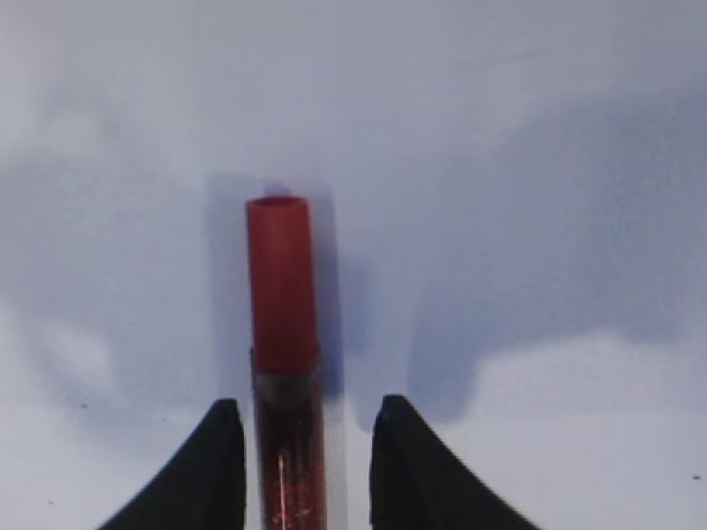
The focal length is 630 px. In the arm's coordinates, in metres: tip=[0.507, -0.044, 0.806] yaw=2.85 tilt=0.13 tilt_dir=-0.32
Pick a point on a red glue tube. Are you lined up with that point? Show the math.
Red glue tube: at (284, 385)
Spot straight below the gripper: (303, 416)
Gap right in the image: about -0.004 m
Gap up in the image: about 0.006 m
Image right, in the arm's axes = (cos(yaw), sin(yaw)) = (cos(2.85), sin(2.85)) = (-0.958, 0.287)
Image up, in the arm's axes = (-sin(yaw), cos(yaw)) = (-0.287, -0.958)
Move = gap right * image right + gap up * image up = -0.004 * (-0.958, 0.287) + 0.006 * (-0.287, -0.958) = (0.002, -0.007) m
Target = tip + move = (0.507, -0.044) + (0.002, -0.007) = (0.509, -0.051) m
Length of the move = sqrt(0.002^2 + (-0.007)^2) = 0.007 m
Lined up (within 0.02 m)? 0.007 < 0.02, so yes
